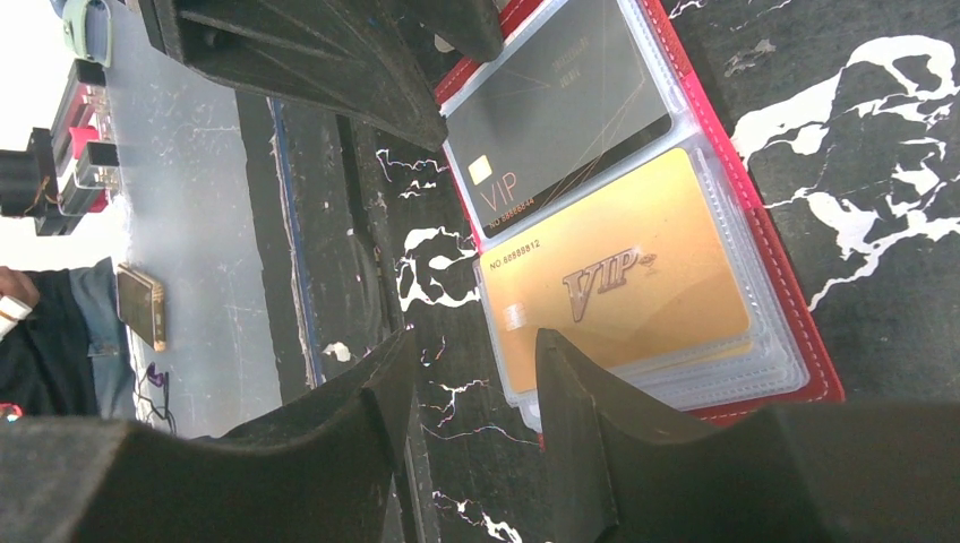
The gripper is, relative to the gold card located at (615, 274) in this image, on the left.
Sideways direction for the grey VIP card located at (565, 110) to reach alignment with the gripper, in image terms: left.
